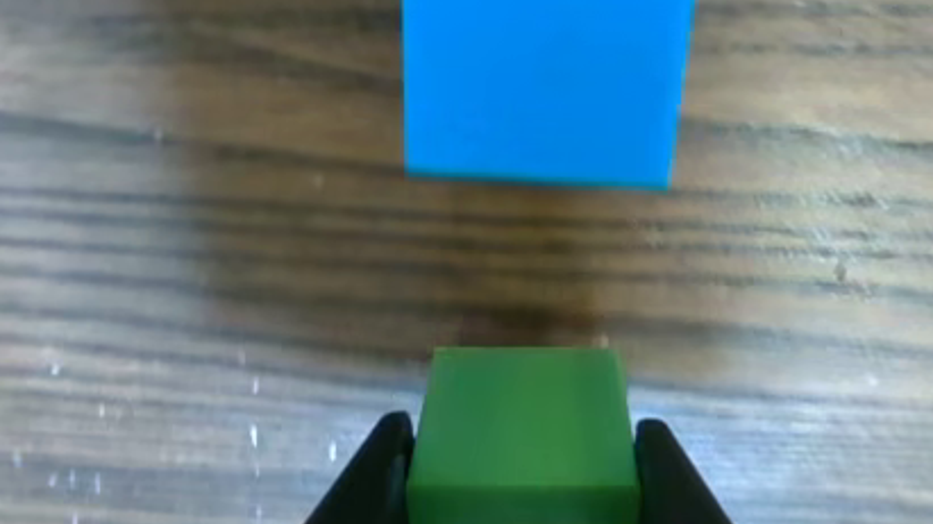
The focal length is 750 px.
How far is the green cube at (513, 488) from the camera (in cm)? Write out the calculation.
True span ≈ 2.4 cm
Opposite edges: (407, 488), (636, 488)
Apparent span = 636 - 407 = 229 px
Distance from the camera = focal length · true span / apparent span = 750 · 2.4 / 229 = 7.9 cm
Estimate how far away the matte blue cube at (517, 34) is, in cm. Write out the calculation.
True span ≈ 2.6 cm
Opposite edges: (405, 27), (686, 45)
Apparent span = √((686 - 405)² + (45 - 27)²) = 282 px
Distance from the camera = focal length · true span / apparent span = 750 · 2.6 / 282 = 6.9 cm
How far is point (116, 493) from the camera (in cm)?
12.7
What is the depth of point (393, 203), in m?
0.10
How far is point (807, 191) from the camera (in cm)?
10.1
